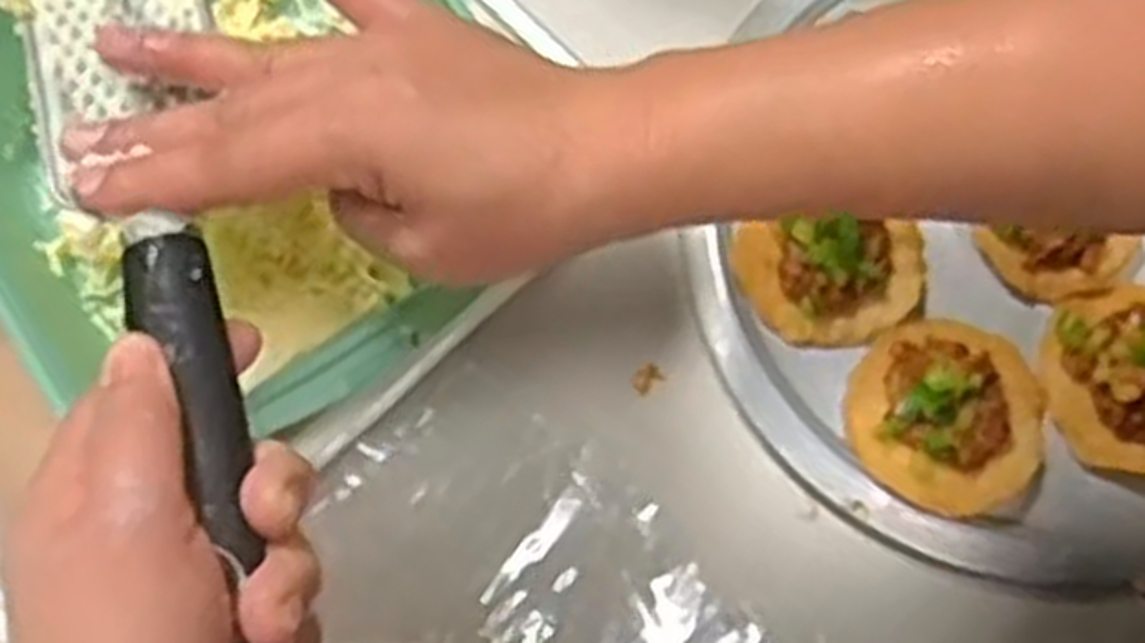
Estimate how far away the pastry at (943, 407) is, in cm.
58.7
